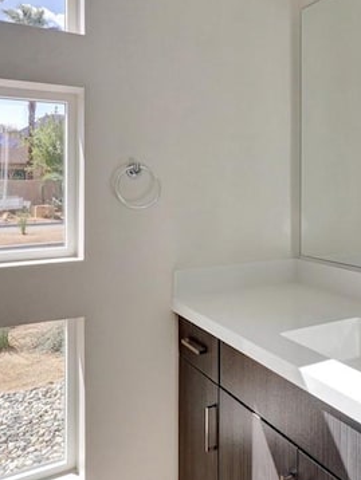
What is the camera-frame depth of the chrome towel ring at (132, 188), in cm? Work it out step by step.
Opposite edges: (110, 185), (161, 185)
True size parallel to the image plane ≈ 18.3 cm
Apparent size = 161 - 110 = 51 px
Focal length ≈ 450 px
Depth = focal length × true size / apparent size = 450 × 18.3 / 51 = 161.5 cm
